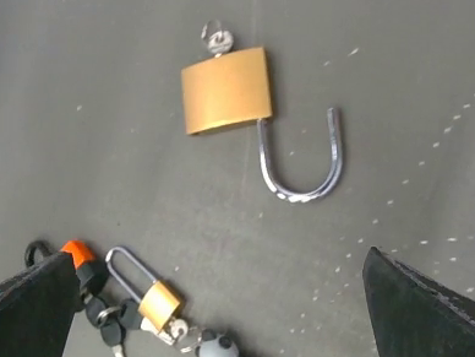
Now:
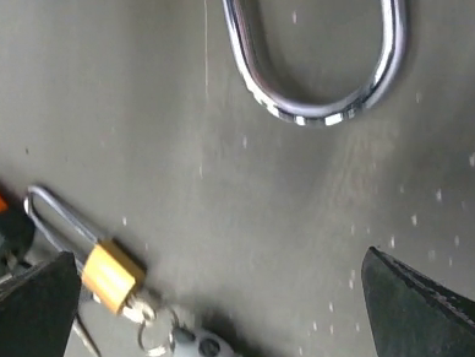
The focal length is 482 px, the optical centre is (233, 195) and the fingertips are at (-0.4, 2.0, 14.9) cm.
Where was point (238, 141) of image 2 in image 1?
[256, 215]
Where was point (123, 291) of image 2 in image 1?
[166, 314]
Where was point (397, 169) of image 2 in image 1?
[339, 228]
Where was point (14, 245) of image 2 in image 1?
[94, 284]
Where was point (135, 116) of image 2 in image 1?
[197, 202]
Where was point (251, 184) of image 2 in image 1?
[261, 240]
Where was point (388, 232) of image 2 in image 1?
[336, 264]
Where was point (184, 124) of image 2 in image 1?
[226, 206]
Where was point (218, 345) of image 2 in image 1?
[231, 341]
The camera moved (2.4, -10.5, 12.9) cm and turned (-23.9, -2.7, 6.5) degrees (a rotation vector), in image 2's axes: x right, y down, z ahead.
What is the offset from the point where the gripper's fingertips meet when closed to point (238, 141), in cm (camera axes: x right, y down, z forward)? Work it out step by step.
Same point in image 1: (256, 215)
Lens distortion: small
With the camera's turn undone = (256, 215) rotated by (23.9, 2.7, -6.5) degrees = (272, 1)
Disparity in y = 1 − 141 = -140 px
Pixels from centre = 1 − 195 = -194 px
Depth = (focal length × move down − pixels from centre × move ahead) / disparity = (482 × (-10.5) − (-194) × 12.9) / (-140) = (-5061 − (-2502.6)) / (-140) = -2558.4 / (-140) = 18.3 cm
Right of the camera = (x − centre x) × depth / focal length = (238 − 233) × 18.3 / 482 = 0.2 cm
Down from the camera = (y − centre y) × depth / focal length = (141 − 195) × 18.3 / 482 = -2.1 cm
From the fingertips = (right, down, depth) − fingertips = (0.2, -2.1, 18.3) − (-0.4, 2.0, 14.9) = (0.6, -4.1, 3.4) cm
Between the fingers? no
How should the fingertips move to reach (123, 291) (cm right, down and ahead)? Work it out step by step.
Same point in image 1: (166, 314)
Lens distortion: small
With the camera's turn undone = (166, 314) rotated by (23.9, 2.7, -6.5) degrees = (192, 115)
Disparity in y = 115 − 291 = -176 px
Pixels from centre = 115 − 195 = -80 px
Depth = (focal length × move down − pixels from centre × move ahead) / disparity = (482 × (-10.5) − (-80) × 12.9) / (-176) = (-5061 − (-1032)) / (-176) = -4029 / (-176) = 22.9 cm
Right of the camera = (x − centre x) × depth / focal length = (123 − 233) × 22.9 / 482 = -5.2 cm
Down from the camera = (y − centre y) × depth / focal length = (291 − 195) × 22.9 / 482 = 4.6 cm
From the fingertips = (right, down, depth) − fingertips = (-5.2, 4.6, 22.9) − (-0.4, 2.0, 14.9) = (-4.8, 2.6, 8.0) cm
Between the fingers? no
